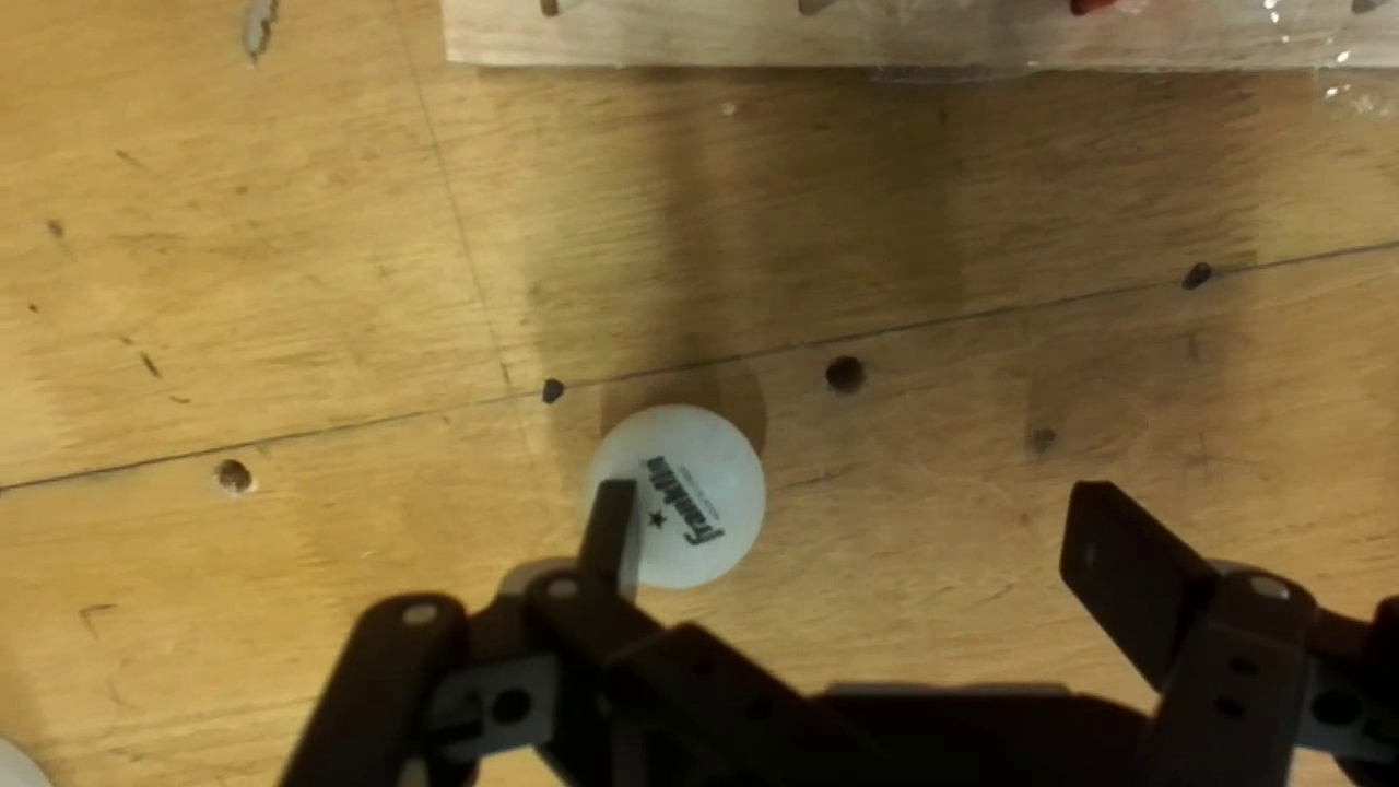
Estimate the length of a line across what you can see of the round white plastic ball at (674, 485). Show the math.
Real span ≈ 3.9 cm
Edges: (625, 419), (734, 565)
Span in the image = √((734 − 625)² + (565 − 419)²) = 182 px
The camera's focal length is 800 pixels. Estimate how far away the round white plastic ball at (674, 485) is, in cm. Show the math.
Distance from the camera = focal length × real span ÷ span in the image = 800 × 3.9 ÷ 182 = 17.1 cm
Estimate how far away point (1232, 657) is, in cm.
9.3
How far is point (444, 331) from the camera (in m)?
0.192
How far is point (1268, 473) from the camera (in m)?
0.187
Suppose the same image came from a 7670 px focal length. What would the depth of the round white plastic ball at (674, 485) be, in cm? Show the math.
Distance from the camera = focal length × real span ÷ span in the image = 7670 × 3.9 ÷ 182 = 164.4 cm
